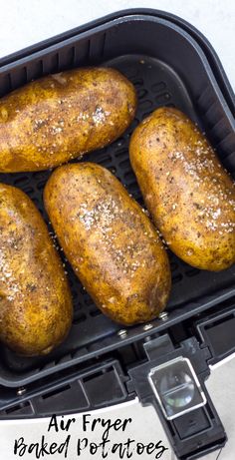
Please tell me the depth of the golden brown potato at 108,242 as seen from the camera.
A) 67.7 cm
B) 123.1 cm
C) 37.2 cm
A
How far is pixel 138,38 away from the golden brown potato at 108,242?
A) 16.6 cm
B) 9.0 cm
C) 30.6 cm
A
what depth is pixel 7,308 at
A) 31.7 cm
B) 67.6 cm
B
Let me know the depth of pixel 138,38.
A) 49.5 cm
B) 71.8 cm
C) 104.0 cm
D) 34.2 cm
B
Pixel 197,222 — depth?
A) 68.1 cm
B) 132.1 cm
A
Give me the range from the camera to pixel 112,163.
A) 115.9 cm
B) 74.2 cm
B
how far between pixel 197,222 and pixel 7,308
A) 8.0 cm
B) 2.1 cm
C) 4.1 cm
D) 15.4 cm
D
